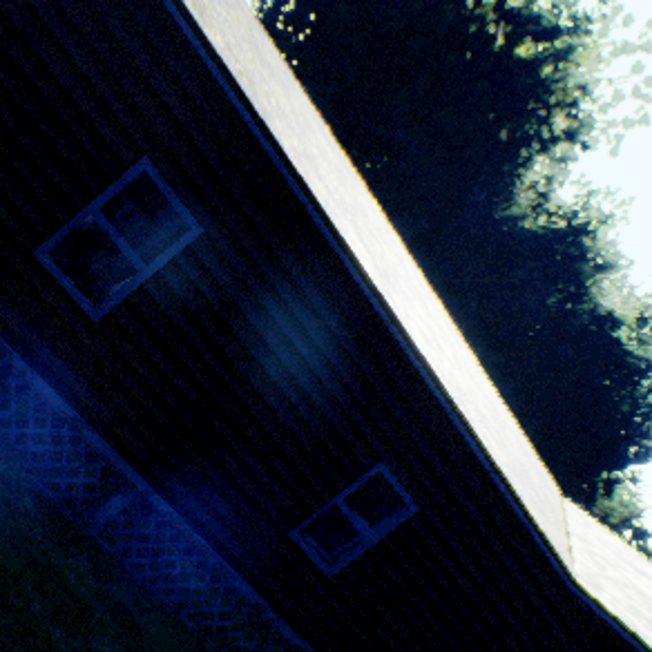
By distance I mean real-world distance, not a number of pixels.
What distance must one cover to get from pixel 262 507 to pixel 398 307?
322 centimetres

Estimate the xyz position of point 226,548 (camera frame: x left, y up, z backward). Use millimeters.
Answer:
(1331, -2981, -9291)

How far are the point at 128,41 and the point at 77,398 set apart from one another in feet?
12.7

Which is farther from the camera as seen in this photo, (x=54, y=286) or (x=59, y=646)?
(x=54, y=286)

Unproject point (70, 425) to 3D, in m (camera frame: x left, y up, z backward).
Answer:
(3.04, -1.19, -8.05)

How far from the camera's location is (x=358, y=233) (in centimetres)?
865

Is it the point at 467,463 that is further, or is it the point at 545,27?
the point at 545,27

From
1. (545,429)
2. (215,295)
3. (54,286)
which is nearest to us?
(54,286)

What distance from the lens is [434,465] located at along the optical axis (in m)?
10.1

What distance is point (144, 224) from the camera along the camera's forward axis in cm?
1747

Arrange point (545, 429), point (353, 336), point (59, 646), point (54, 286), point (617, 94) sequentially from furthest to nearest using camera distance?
1. point (545, 429)
2. point (617, 94)
3. point (353, 336)
4. point (54, 286)
5. point (59, 646)

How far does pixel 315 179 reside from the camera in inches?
303

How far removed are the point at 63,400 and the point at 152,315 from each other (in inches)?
56.5

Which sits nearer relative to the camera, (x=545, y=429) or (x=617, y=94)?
(x=617, y=94)

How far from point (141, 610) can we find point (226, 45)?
6.54 m

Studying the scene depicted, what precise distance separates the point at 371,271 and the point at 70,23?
3899mm

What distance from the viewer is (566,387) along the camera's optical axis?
149ft

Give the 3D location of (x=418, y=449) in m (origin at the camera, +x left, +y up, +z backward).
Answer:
(-1.17, -1.69, -9.93)

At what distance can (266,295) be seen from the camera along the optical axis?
8461 millimetres

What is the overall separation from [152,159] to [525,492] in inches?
255

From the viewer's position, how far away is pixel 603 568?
1192 cm

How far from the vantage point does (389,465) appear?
9.84 meters

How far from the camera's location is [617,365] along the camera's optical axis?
45201mm
